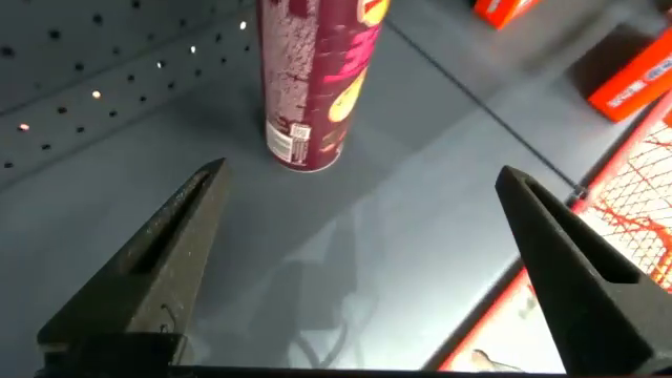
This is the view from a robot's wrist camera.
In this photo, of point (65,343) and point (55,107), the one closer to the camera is point (65,343).
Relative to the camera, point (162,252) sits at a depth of 8.8 centimetres.
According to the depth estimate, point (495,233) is 28.6 centimetres from the camera.
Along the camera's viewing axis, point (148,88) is 26.8 centimetres out.
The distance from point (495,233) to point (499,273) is 3.3 centimetres.
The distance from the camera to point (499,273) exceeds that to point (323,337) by 4.0 centimetres.
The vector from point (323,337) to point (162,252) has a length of 17.0 centimetres.
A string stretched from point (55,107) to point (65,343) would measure 23.6 centimetres.
